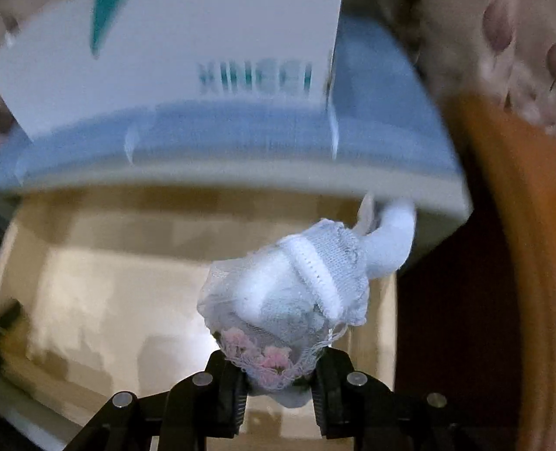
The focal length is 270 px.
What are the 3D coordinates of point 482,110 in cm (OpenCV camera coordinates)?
(15.1, -9.3, 14.4)

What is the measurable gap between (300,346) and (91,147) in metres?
0.187

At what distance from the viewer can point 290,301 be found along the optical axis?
7.8cm

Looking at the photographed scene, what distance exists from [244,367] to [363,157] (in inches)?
4.96

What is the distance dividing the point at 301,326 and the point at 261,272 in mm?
21

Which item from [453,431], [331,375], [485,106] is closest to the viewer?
[453,431]

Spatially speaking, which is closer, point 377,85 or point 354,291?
point 354,291

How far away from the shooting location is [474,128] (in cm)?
15.0

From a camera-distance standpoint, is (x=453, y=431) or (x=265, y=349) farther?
(x=265, y=349)

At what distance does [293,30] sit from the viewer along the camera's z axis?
5.31 inches

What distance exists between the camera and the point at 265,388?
0.085m

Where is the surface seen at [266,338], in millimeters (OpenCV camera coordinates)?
(-4, 36, 80)

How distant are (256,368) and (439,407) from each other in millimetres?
62

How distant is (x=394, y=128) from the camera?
0.158 metres

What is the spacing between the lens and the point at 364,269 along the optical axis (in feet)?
0.297

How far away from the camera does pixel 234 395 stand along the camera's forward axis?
0.070 m

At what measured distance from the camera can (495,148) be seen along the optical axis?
13.1 centimetres

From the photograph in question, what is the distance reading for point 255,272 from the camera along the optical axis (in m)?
0.083

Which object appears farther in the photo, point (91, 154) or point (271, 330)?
point (91, 154)

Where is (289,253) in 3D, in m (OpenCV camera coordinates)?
(0.004, 0.009, 0.084)

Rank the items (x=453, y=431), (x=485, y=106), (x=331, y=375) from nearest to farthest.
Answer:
1. (x=453, y=431)
2. (x=331, y=375)
3. (x=485, y=106)

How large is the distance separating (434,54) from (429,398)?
372 mm

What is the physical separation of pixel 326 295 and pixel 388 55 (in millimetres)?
263
